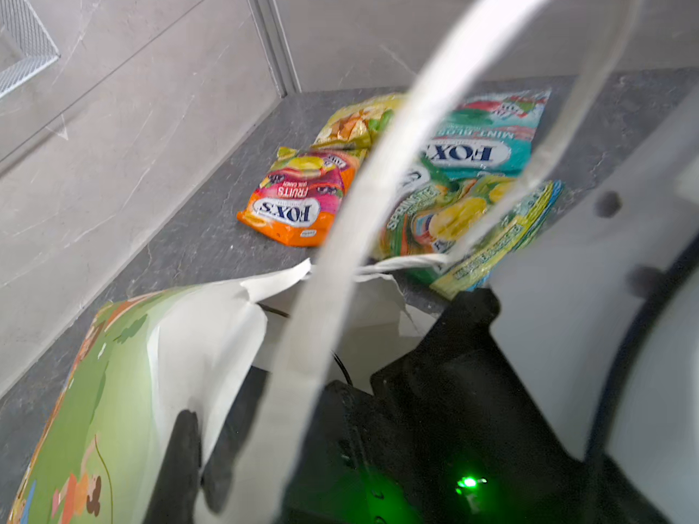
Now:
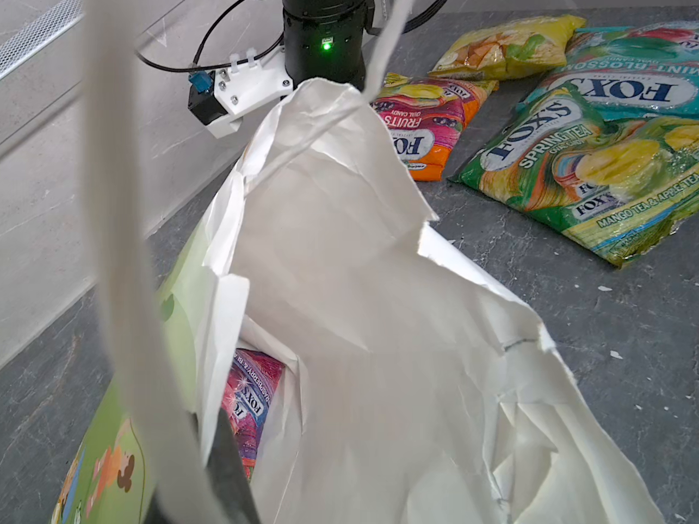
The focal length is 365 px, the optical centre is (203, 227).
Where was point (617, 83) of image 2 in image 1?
[453, 148]
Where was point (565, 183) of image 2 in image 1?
[423, 241]
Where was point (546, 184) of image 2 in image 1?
[409, 243]
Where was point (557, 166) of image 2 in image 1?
[415, 226]
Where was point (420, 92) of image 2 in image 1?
[304, 164]
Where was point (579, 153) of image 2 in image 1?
[430, 213]
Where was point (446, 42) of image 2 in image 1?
[326, 117]
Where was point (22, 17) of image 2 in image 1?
out of view
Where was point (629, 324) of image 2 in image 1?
hidden
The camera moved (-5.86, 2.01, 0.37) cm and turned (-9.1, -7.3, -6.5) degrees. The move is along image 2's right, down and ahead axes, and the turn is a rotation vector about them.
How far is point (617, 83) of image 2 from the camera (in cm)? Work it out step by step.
Match in image 1: (453, 148)
Lens distortion: small, but non-square pixels can throw off triangulation
Depth by eye ≈ 34.8 cm
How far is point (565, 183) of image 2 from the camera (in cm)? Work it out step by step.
Match in image 1: (423, 241)
Lens distortion: small
Corrected for the turn = (423, 241) rotated by (9.1, 7.3, 6.5) degrees = (492, 212)
Disparity in x = 492 - 565 = -73 px
Pixels from centre = 492 - 203 = 289 px
Depth = (focal length * move right - pixels from centre * move ahead) / disparity = (365 * (-5.86) - 289 * 0.37) / (-73) = (-2138.9 - 106.93) / (-73) = -2245.83 / (-73) = 30.8 cm
